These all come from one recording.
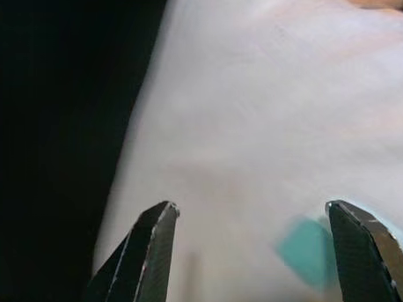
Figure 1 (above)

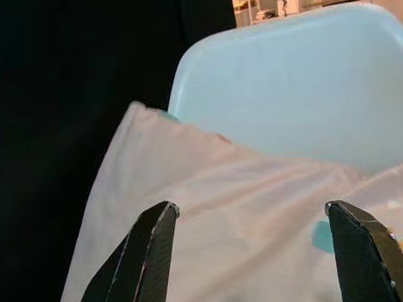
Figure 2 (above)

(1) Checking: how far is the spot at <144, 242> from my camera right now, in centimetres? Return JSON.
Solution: {"result_cm": 8.6}
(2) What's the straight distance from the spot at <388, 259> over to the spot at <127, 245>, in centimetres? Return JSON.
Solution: {"result_cm": 6.0}
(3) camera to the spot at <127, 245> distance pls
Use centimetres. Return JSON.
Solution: {"result_cm": 8.7}
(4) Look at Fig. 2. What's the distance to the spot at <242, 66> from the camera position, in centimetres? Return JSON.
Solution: {"result_cm": 50.4}
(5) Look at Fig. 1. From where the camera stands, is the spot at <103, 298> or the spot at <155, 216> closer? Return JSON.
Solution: {"result": "spot at <103, 298>"}
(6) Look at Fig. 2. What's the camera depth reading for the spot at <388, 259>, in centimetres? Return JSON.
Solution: {"result_cm": 7.7}
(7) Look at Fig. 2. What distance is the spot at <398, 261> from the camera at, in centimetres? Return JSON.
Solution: {"result_cm": 7.6}
